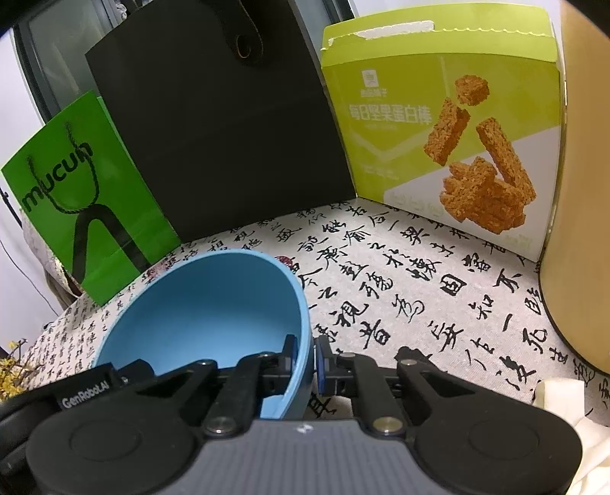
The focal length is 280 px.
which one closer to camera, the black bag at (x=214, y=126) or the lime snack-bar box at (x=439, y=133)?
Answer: the lime snack-bar box
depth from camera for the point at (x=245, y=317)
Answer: around 18.8cm
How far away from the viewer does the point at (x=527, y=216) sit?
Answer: around 16.0cm
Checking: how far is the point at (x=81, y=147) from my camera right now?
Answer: around 25.1cm
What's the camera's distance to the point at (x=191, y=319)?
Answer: around 19.1cm
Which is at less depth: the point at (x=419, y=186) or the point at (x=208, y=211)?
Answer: the point at (x=419, y=186)
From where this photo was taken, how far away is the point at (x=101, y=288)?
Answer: around 34.9cm
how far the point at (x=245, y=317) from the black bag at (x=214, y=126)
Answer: around 21.8cm
